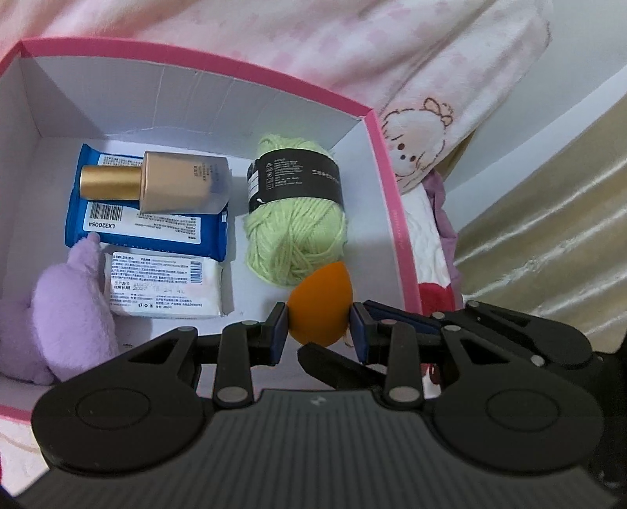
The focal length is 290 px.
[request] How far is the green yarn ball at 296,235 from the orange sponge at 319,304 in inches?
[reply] 2.6
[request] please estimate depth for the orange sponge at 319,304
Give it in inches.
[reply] 5.6
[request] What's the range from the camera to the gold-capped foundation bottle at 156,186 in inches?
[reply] 6.7
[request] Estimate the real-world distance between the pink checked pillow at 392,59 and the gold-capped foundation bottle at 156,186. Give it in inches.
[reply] 8.1
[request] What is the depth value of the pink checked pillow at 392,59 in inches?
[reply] 7.9
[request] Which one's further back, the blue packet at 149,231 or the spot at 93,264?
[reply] blue packet at 149,231
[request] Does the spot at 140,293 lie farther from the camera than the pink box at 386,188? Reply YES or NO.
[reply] NO
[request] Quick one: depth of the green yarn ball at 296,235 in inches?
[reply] 7.7
